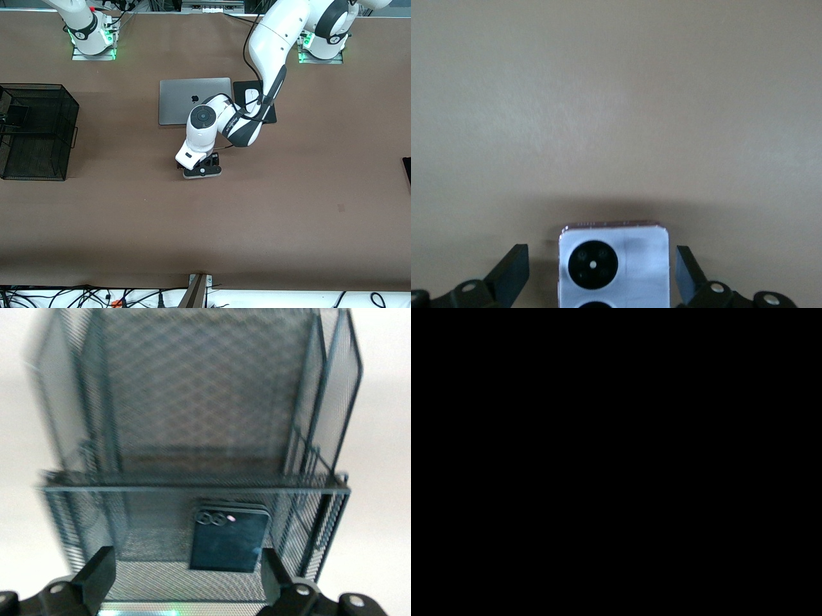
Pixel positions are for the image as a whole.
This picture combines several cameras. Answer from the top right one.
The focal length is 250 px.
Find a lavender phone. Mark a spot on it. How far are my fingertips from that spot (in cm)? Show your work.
Where the fingertips would meet: pixel (602, 250), depth ≈ 16.4 cm
Lavender phone: pixel (615, 265), depth ≈ 14.0 cm
Ahead = object depth − fingertip depth = 14.0 − 16.4 = -2.4 cm
Right of the fingertips ≈ 0.9 cm
Down from the fingertips ≈ 0.0 cm
Distance = √(ahead² + right² + down²) = √((-2.4)² + 0.9² + 0.0²) = 2.6 cm
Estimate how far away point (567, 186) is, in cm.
17.6
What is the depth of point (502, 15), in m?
0.174
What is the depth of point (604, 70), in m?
0.180
